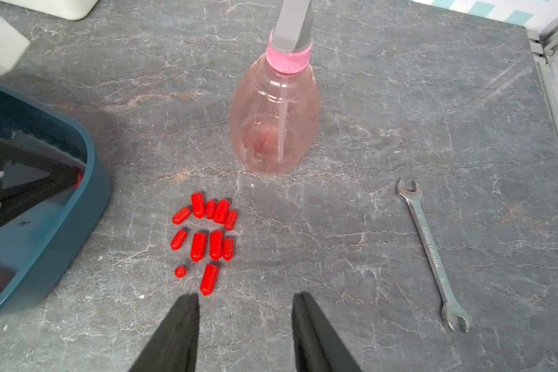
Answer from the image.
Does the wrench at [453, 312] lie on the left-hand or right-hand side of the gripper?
Right, as far as I can tell.
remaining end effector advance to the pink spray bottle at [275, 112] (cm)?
That'd be 14.3 cm.
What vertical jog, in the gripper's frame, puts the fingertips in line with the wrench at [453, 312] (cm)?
The gripper's vertical error to the wrench at [453, 312], expressed in its own frame, is 12.8 cm down.
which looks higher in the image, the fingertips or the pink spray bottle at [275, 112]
The pink spray bottle at [275, 112] is higher in the image.
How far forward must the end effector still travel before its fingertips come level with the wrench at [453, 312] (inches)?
The wrench at [453, 312]: 3.7 in.
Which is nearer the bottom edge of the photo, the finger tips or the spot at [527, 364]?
The spot at [527, 364] is nearer the bottom of the photo than the finger tips.
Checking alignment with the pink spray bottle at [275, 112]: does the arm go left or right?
right
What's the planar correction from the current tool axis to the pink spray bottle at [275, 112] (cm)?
Move 2.2 cm to the right and 3.0 cm up.
